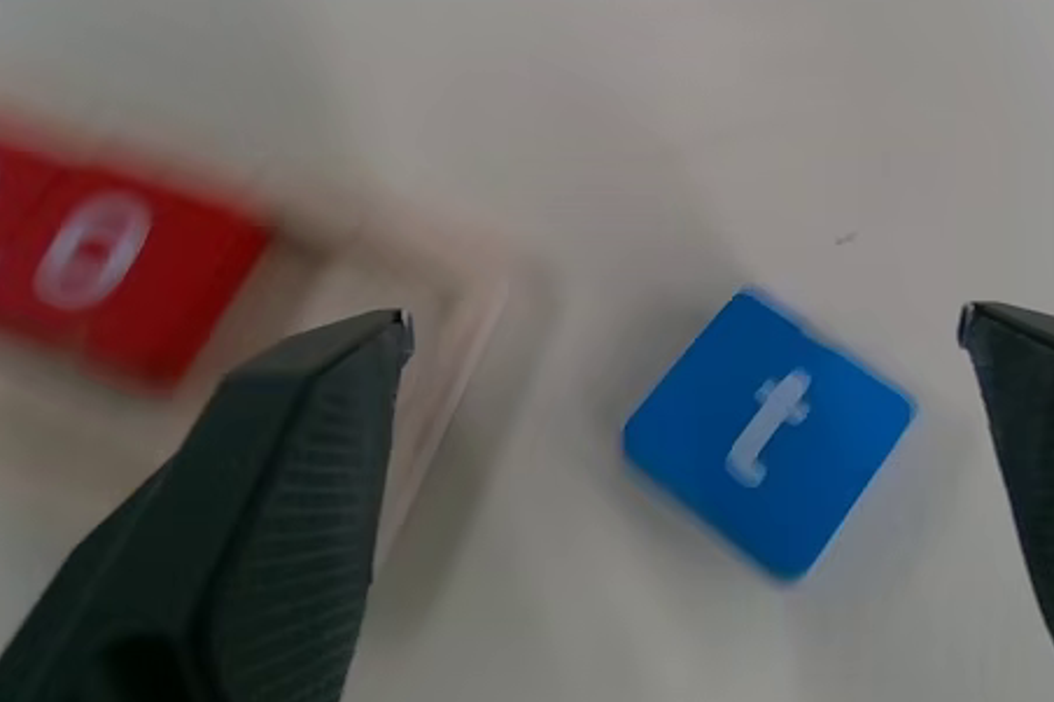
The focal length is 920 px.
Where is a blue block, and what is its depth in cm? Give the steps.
Position in the image: (768, 427)
Opposite edges: (674, 368), (856, 495)
Span in pixels = sqrt((856 - 674)^2 + (495 - 368)^2) = 222 px
Actual span ≈ 3.2 cm
Depth = focal length * actual span / span in pixels = 920 * 3.2 / 222 = 13.3 cm
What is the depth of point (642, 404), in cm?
14.0
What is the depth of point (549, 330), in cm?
15.1
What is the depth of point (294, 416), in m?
0.070
